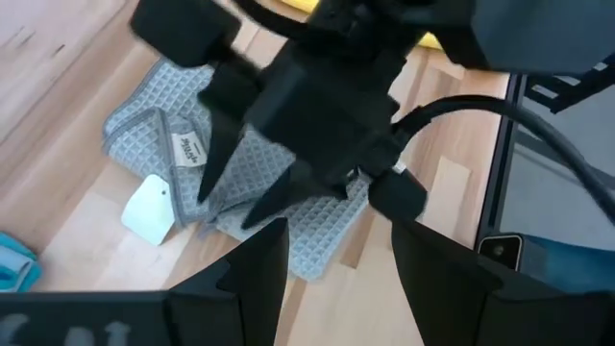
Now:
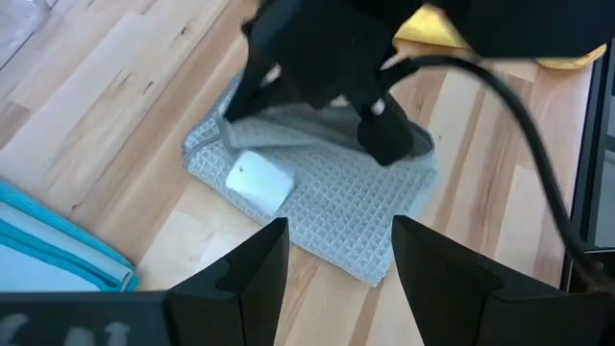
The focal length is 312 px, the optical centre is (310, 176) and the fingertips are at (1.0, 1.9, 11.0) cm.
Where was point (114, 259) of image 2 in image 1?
[10, 248]
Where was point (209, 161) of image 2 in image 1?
[132, 150]
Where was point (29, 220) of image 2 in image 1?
out of view
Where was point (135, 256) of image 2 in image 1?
[38, 243]
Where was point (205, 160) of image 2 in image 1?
[127, 148]
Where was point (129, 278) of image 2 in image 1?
[28, 269]
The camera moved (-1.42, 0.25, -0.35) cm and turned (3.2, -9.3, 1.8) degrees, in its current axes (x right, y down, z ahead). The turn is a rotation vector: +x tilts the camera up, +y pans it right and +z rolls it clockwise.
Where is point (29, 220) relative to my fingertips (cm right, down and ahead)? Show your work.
Match in image 1: out of view, so can't triangulate
Estimated depth ≈ 24.3 cm
Right of the camera ≈ -22.2 cm
Down from the camera ≈ 3.5 cm
Offset = (right, down, depth) - fingertips = (-22.2, 3.5, 24.3) - (1.0, 1.9, 11.0) = (-23.2, 1.6, 13.3) cm
Is that point where the fingertips would close? no
